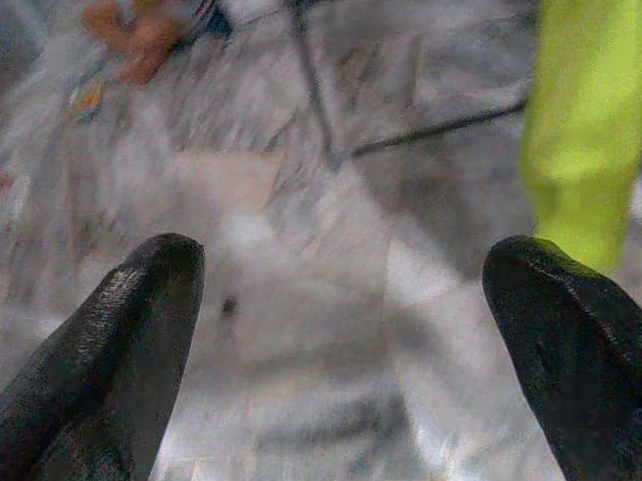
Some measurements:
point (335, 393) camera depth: 28.8in
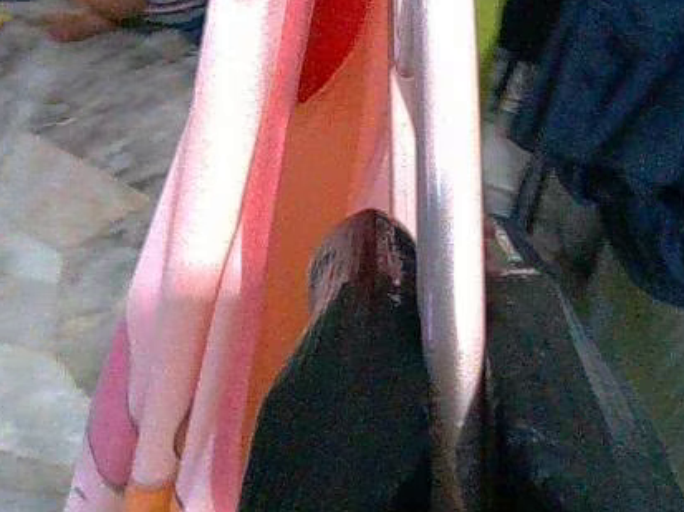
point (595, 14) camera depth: 16.8in
